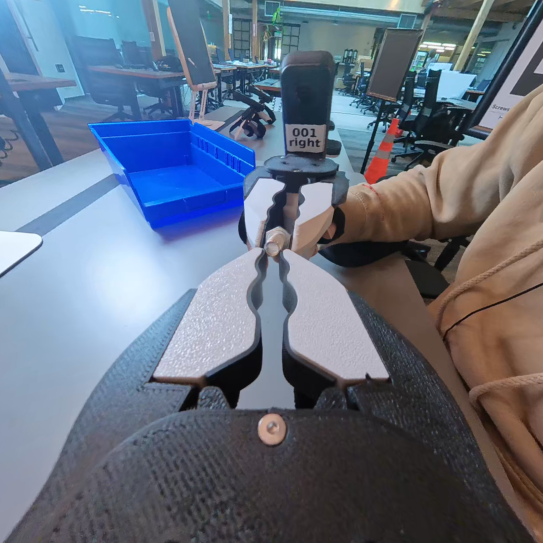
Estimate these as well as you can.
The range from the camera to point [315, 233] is 16 centimeters.
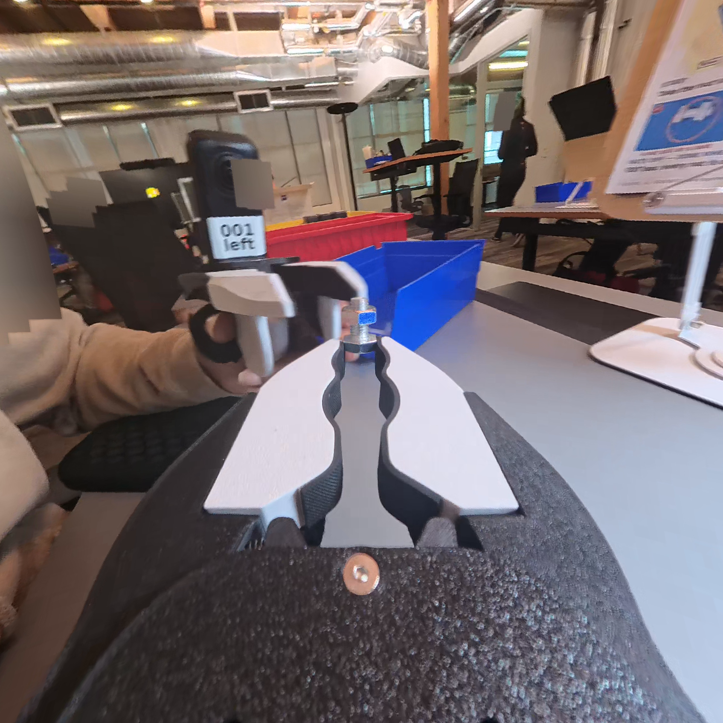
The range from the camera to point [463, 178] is 339 centimeters.
